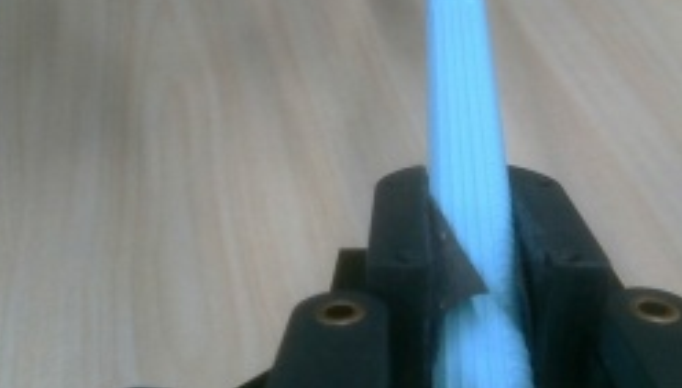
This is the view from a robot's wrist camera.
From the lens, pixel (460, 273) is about 8.1 cm away.
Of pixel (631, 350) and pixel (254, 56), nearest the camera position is pixel (631, 350).
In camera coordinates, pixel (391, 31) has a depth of 21.6 cm.
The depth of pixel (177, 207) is 18.2 cm.
